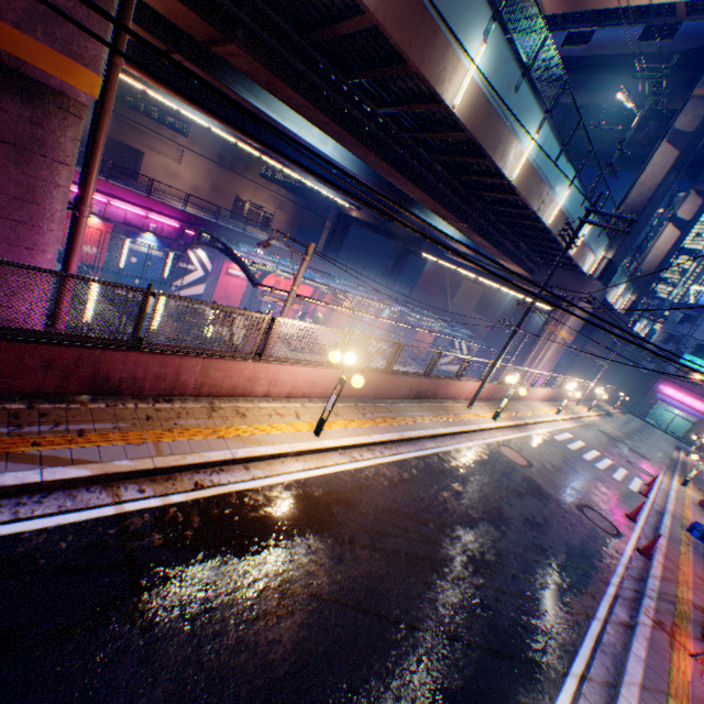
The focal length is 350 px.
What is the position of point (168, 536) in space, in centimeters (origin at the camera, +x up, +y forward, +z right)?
(-261, 498, -259)

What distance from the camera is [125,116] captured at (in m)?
37.4

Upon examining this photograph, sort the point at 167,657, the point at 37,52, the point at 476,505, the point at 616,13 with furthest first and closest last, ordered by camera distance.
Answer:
the point at 616,13, the point at 476,505, the point at 37,52, the point at 167,657

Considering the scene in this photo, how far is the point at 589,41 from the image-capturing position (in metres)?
28.0

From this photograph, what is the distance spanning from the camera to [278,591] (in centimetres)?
496

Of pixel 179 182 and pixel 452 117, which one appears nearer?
pixel 452 117

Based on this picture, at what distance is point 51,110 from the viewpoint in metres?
5.56

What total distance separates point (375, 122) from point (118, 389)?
42.1ft

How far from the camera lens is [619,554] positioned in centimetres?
1027

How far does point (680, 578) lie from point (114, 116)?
53528mm

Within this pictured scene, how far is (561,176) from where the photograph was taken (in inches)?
659

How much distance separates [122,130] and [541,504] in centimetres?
4994

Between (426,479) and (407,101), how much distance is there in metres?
12.3

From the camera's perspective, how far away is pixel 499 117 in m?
12.4

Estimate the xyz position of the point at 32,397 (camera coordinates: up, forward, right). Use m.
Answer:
(-0.76, 5.84, -5.30)

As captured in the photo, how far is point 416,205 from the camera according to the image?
2419 cm

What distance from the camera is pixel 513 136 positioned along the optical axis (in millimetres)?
13383

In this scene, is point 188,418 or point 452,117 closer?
point 188,418

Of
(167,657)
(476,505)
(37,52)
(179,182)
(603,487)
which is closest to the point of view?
(167,657)

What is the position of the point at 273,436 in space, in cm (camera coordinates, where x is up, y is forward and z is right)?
(-187, 782, -175)

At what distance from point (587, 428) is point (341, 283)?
21.7 meters

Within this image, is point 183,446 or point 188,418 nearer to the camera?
point 183,446

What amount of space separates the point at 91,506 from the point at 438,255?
115 ft
